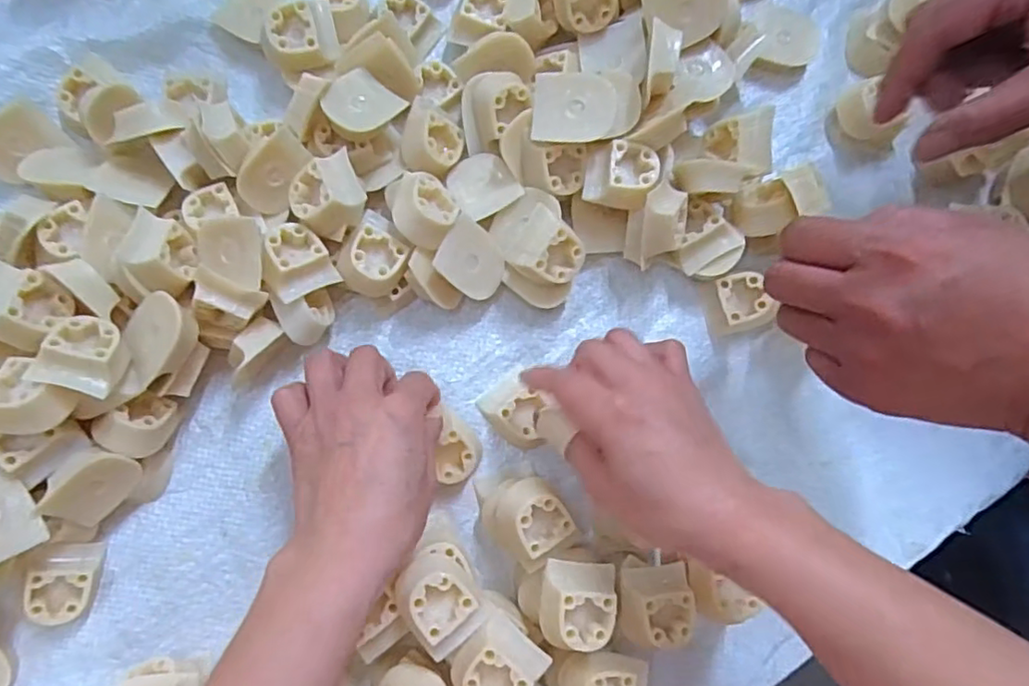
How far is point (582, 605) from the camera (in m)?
0.31
